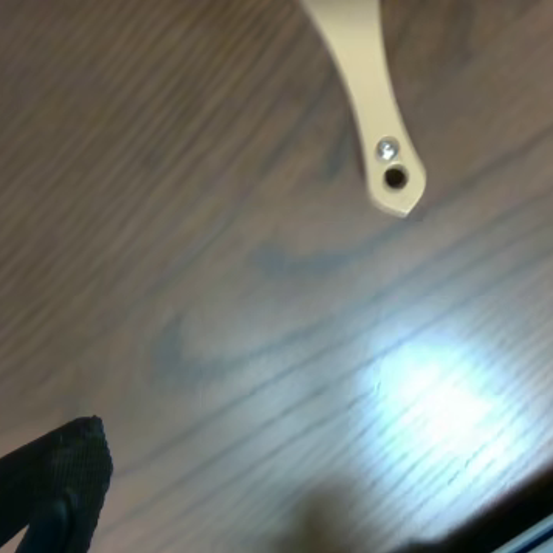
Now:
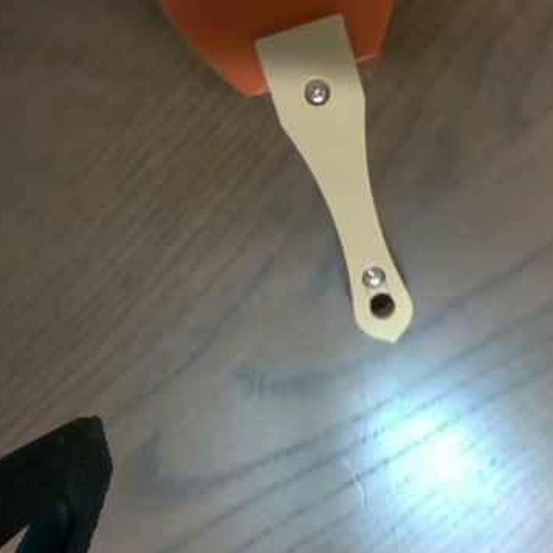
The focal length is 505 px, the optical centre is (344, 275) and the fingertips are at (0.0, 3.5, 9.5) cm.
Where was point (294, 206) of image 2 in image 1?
[309, 83]
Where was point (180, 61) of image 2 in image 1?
out of view
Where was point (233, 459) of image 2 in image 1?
[251, 340]
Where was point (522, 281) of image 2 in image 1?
[533, 158]
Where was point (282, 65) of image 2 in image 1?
out of view
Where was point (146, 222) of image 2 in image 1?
[165, 100]
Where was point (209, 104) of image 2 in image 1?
out of view
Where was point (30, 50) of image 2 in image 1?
out of view
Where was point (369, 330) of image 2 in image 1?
[382, 204]
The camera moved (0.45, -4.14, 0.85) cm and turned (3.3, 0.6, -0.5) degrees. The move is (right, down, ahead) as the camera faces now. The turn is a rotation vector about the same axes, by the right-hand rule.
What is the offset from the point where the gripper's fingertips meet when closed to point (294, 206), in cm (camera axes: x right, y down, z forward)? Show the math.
In image 1: (309, 83)
Lens distortion: small
With the camera's turn undone = (309, 83) rotated by (-3.3, -0.6, 0.5) degrees = (306, 115)
Parallax in y = 115 - 206 = -91 px
Pixels from centre = 115 - 275 = -160 px
Depth = (focal length × move down - pixels from centre × move ahead) / parallax = (505 × (-4.14) - (-160) × 0.85) / (-91) = (-2090.7 - (-136)) / (-91) = -1954.7 / (-91) = 21.5 cm
Right of the camera = (x - centre x) × depth / focal length = (294 - 344) × 21.5 / 505 = -2.1 cm
Down from the camera = (y - centre y) × depth / focal length = (206 - 275) × 21.5 / 505 = -2.9 cm
From the fingertips = (right, down, depth) - fingertips = (-2.1, -2.9, 21.5) - (0.0, 3.5, 9.5) = (-2.1, -6.4, 12.0) cm
Is that point where the fingertips would close? no
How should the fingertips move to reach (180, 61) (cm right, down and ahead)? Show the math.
In image 1: out of view, so can't triangulate
Depth by eye ≈ 19.8 cm
Right of the camera = (x - centre x) × depth / focal length = (180 - 344) × 19.8 / 505 = -6.4 cm
Down from the camera = (y - centre y) × depth / focal length = (61 - 275) × 19.8 / 505 = -8.4 cm
From the fingertips = (right, down, depth) - fingertips = (-6.4, -8.4, 19.8) - (0.0, 3.5, 9.5) = (-6.4, -11.9, 10.3) cm
Is that point where the fingertips would close? no
